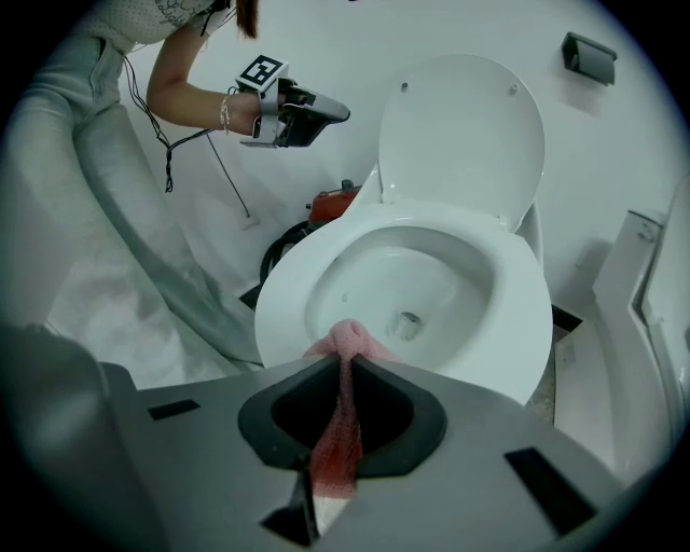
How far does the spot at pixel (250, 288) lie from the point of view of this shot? approximately 687 millimetres
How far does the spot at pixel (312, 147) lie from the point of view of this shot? approximately 677 millimetres
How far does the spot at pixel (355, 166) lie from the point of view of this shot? approximately 805 millimetres
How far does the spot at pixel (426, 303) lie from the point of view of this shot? approximately 359 millimetres
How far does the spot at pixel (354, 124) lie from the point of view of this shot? approximately 674 millimetres
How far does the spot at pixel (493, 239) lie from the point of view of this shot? approximately 218 millimetres
